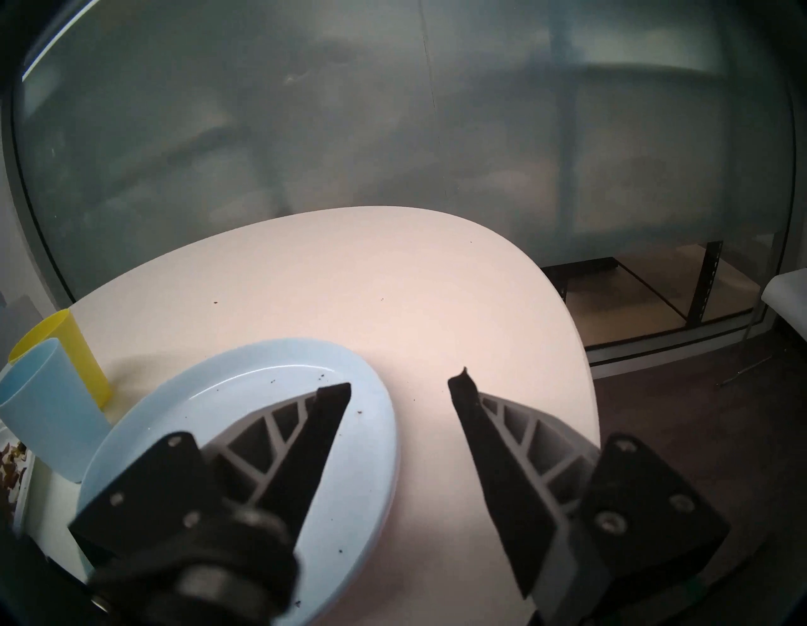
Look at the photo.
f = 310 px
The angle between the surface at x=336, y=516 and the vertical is 86°.
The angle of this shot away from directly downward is 57°.
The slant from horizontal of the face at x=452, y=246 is 0°.
